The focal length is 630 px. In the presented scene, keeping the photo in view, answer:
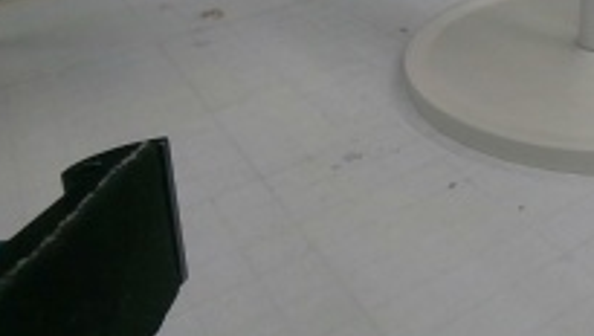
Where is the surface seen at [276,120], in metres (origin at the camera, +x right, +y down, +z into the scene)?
(-0.009, -0.025, 0.331)

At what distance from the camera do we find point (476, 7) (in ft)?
1.263

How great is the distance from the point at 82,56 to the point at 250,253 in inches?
10.35

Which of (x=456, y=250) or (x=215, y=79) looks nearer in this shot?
(x=456, y=250)

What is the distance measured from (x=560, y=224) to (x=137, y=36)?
1.131ft

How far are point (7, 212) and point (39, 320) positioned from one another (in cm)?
25.9

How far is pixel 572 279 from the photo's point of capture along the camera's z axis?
202mm

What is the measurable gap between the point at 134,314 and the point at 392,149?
216 millimetres

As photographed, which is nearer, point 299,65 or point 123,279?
point 123,279

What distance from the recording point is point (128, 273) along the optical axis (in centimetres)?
8.2

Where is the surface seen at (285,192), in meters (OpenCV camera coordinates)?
(-0.004, 0.010, 0.278)

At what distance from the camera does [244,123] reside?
335 mm

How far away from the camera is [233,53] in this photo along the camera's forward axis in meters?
0.417

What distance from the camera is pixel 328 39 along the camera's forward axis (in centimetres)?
40.9

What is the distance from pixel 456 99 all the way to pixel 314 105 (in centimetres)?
8.0

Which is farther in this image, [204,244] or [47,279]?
[204,244]

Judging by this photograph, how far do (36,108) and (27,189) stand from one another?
3.58 inches

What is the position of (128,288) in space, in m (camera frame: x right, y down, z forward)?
(-0.020, 0.015, 0.082)

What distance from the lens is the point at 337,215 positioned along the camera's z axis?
25.7 cm

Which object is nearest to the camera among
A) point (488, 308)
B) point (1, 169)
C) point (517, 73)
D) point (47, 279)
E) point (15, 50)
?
point (47, 279)

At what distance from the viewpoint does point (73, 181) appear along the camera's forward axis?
0.081m

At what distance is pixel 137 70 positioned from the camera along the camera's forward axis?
41.8cm

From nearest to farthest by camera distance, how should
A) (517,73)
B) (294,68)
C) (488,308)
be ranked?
(488,308) < (517,73) < (294,68)
